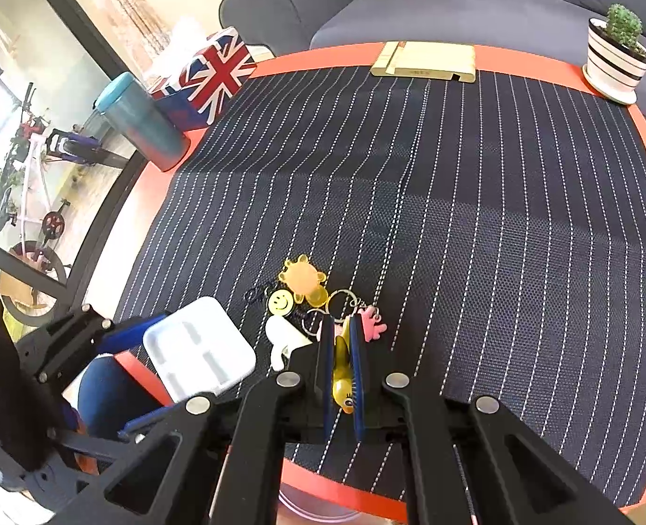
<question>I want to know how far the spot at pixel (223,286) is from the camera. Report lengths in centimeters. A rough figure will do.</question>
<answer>25 centimeters.</answer>
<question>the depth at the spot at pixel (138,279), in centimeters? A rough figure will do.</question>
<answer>30 centimeters.</answer>
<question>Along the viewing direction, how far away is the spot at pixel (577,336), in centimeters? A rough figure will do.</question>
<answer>14 centimeters.</answer>
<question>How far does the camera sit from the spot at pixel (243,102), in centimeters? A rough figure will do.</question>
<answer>38 centimeters.</answer>
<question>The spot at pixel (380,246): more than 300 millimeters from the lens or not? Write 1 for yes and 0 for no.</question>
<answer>0</answer>
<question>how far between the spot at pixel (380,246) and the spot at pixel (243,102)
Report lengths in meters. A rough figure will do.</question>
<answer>0.32 meters.</answer>
